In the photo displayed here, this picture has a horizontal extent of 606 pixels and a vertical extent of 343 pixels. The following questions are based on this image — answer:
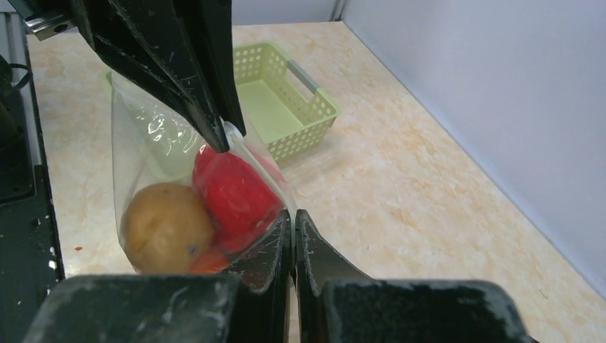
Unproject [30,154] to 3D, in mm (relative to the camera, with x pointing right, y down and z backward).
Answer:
(-364, -25, -407)

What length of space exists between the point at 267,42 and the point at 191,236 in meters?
0.44

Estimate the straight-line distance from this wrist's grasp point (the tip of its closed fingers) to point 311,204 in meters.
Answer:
0.33

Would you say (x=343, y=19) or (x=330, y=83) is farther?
(x=343, y=19)

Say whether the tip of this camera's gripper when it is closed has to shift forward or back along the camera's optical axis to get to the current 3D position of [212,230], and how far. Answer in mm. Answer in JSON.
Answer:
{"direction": "forward", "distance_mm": 72}

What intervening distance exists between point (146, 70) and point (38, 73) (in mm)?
507

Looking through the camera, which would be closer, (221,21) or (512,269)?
(221,21)

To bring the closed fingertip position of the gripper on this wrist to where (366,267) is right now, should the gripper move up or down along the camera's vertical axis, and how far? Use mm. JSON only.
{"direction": "down", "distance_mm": 112}

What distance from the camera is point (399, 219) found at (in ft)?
1.65

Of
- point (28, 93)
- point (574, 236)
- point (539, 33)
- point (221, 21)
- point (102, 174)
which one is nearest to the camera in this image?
point (221, 21)

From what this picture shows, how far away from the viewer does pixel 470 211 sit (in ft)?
1.81

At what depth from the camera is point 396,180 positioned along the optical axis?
552 millimetres

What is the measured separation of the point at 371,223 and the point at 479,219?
0.22m

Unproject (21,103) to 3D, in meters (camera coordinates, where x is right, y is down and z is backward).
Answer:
(-0.408, -0.101, -0.443)

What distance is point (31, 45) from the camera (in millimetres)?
523

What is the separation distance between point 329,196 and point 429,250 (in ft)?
0.58

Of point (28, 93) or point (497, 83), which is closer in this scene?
point (28, 93)

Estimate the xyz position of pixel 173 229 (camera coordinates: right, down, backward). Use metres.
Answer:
(-0.091, 0.039, -0.215)

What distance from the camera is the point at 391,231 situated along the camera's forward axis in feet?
1.59

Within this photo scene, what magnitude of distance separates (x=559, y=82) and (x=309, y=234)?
609mm

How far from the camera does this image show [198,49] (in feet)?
0.44

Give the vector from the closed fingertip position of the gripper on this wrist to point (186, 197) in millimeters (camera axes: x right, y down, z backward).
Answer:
(-81, -3, -75)

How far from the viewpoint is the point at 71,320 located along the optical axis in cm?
3.0

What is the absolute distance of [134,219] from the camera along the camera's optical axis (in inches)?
8.59

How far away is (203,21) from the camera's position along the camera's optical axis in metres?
0.12

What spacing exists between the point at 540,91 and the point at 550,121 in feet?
0.18

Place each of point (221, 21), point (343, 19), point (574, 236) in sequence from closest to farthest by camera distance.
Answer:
point (221, 21), point (574, 236), point (343, 19)
